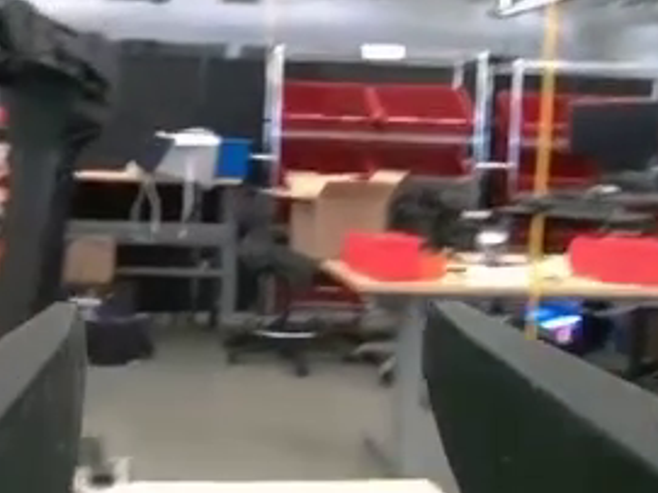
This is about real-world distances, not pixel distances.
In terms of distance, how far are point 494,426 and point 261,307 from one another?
4.224m

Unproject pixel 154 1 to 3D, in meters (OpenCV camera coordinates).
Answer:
(-1.063, -1.497, 4.595)

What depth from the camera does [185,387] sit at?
3571 millimetres

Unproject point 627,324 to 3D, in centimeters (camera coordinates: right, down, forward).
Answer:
(142.9, 37.1, 420.7)

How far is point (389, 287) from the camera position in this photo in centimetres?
239.3

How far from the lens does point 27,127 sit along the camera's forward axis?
55.6 centimetres

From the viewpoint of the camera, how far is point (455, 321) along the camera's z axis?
0.102m

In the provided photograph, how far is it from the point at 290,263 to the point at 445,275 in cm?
117.1

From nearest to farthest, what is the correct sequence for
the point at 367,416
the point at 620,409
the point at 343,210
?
the point at 620,409
the point at 343,210
the point at 367,416

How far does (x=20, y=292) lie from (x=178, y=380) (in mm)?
3239

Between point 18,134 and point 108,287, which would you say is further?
point 108,287

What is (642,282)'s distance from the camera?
2627 mm

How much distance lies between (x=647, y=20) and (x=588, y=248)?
287.8 cm

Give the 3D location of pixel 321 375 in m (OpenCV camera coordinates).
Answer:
(-0.054, 0.619, 3.899)

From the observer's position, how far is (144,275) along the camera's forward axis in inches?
168.18

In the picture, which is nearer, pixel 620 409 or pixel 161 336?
pixel 620 409

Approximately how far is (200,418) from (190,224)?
1.219 meters

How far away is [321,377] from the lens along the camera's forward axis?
3.855 m

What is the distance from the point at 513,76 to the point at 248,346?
2.095 meters

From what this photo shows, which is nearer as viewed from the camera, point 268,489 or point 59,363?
point 59,363

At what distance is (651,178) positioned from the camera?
4203mm

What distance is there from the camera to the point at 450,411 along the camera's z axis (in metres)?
0.102

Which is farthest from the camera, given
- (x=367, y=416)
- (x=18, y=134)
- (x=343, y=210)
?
(x=367, y=416)
